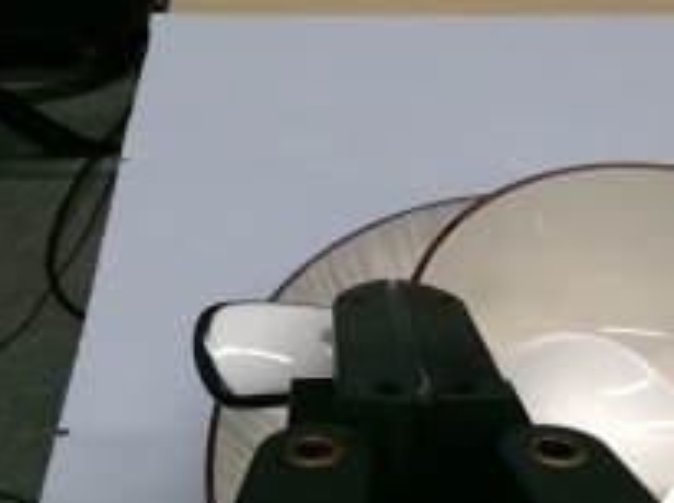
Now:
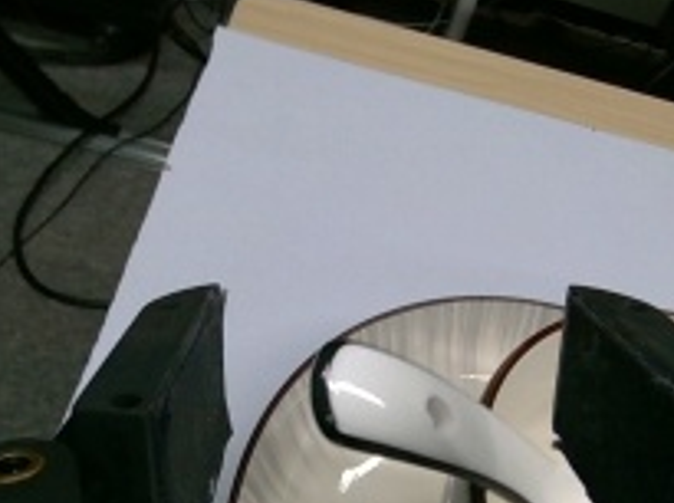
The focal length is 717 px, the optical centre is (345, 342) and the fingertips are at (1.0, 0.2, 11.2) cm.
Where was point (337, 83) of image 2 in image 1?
[279, 38]
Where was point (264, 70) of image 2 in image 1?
[209, 46]
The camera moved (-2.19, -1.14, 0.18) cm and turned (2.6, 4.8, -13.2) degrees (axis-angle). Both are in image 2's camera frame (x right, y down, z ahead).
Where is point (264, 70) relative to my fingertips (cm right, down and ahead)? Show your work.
In image 1: (209, 46)
Lens distortion: small
Corrected for the turn = (209, 46) rotated by (-2.6, -4.8, 13.2) degrees = (217, 49)
Shift in x = 217 - 264 = -47 px
Pixels from centre = 217 - 345 = -128 px
Depth = (focal length * move right - pixels from centre * move ahead) / shift = (717 * (-2.19) - (-128) * 0.18) / (-47) = (-1570.23 - (-23.04)) / (-47) = -1547.19 / (-47) = 32.9 cm
Right of the camera = (x - centre x) * depth / focal length = (264 - 345) * 32.9 / 717 = -3.7 cm
Down from the camera = (y - centre y) * depth / focal length = (70 - 342) * 32.9 / 717 = -12.5 cm
From the fingertips = (right, down, depth) - fingertips = (-3.7, -12.5, 32.9) - (1.0, 0.2, 11.2) = (-4.7, -12.7, 21.7) cm
Between the fingers? no
